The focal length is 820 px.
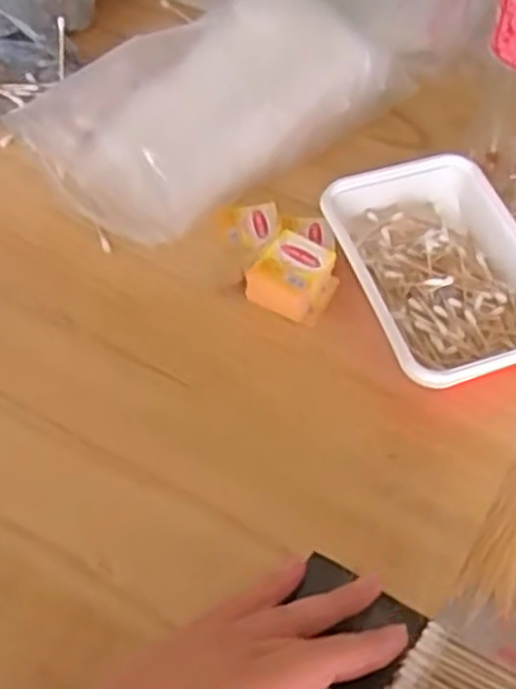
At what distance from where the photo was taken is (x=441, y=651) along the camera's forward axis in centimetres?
40.0

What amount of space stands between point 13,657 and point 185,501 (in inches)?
4.39

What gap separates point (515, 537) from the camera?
2.716 feet

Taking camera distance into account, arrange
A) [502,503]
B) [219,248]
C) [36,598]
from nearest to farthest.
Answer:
[36,598], [219,248], [502,503]

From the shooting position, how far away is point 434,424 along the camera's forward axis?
479 mm

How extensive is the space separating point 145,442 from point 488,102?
0.36 metres

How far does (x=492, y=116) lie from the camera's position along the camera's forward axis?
1.980 feet

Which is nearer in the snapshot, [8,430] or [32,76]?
[8,430]

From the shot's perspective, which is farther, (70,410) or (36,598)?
(70,410)

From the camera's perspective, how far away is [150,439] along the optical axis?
0.48 metres

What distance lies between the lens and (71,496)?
0.46 m

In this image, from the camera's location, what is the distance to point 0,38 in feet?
2.17

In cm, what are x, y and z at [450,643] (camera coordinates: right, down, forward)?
(9.6, 14.9, 40.3)

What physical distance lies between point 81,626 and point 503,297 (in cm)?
31.0

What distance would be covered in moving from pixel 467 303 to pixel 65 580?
282 mm

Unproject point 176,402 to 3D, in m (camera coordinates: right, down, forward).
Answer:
(-0.047, 0.034, 0.492)

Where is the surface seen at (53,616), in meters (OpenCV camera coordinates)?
(-0.101, 0.135, 0.421)

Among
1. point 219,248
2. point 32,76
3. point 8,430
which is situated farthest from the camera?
point 32,76

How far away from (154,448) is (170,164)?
21.1 centimetres

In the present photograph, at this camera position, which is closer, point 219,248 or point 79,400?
point 79,400

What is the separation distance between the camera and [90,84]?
59.4 cm

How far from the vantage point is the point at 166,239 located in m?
0.55

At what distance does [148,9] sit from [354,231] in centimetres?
33.1
